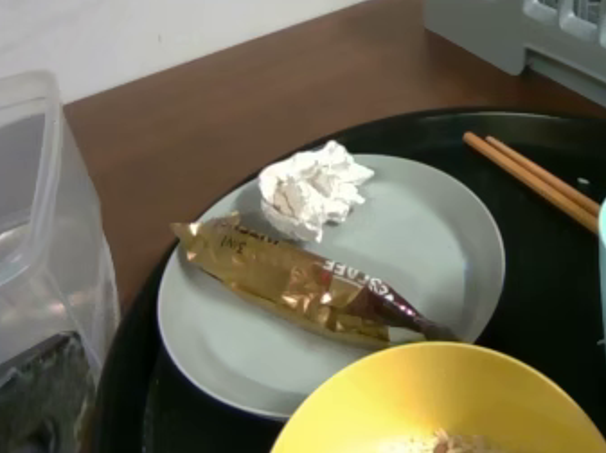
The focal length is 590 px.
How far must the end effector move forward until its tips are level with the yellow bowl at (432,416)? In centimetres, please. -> Still 9.7 centimetres.
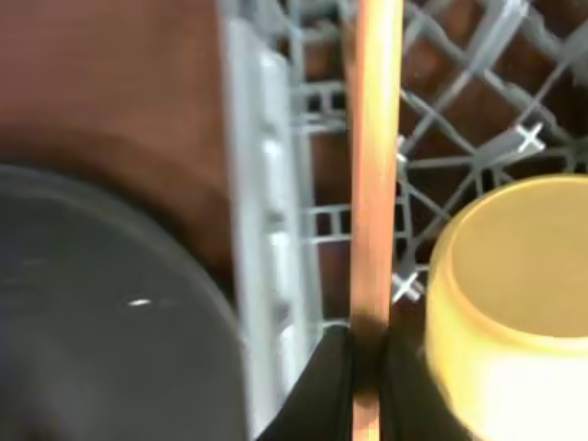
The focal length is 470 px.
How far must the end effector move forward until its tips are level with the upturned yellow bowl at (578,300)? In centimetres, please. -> Still 5.3 centimetres.
